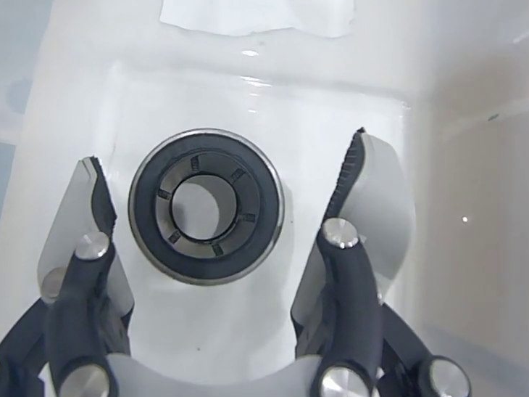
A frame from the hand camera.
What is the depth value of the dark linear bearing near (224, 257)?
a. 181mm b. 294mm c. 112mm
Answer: c. 112mm
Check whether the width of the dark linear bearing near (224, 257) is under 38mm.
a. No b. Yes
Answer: a. No
